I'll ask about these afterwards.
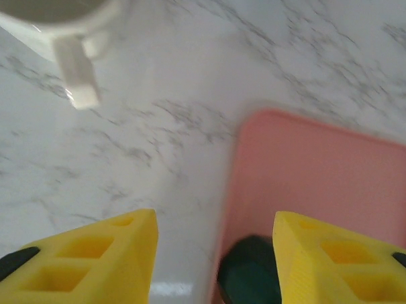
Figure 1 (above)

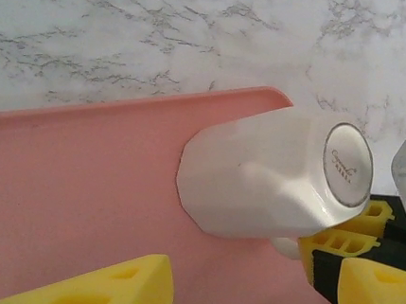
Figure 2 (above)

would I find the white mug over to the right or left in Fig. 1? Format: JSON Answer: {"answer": "left"}
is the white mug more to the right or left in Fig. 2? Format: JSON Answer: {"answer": "right"}
